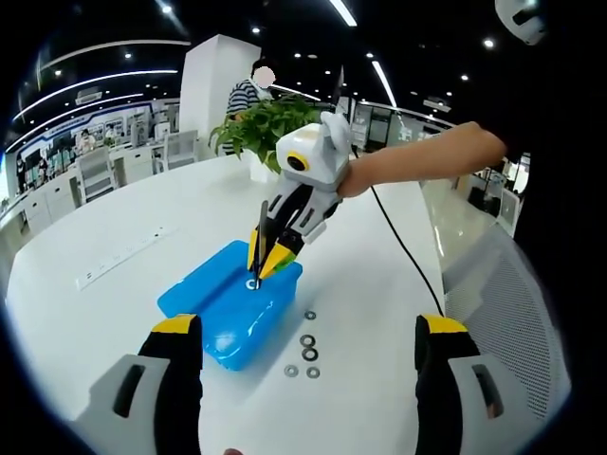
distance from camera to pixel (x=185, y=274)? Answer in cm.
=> 29.0 centimeters
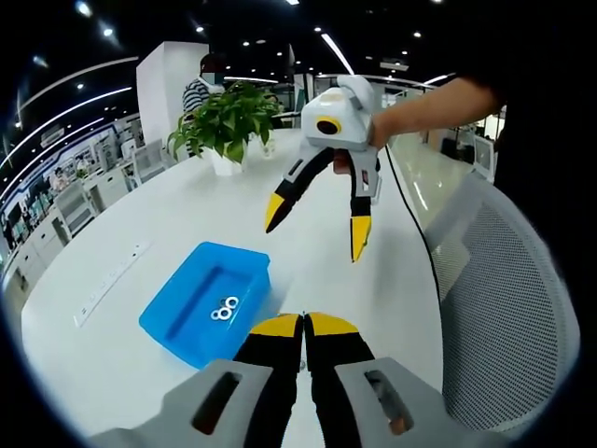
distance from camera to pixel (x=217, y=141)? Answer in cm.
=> 53.1 centimeters
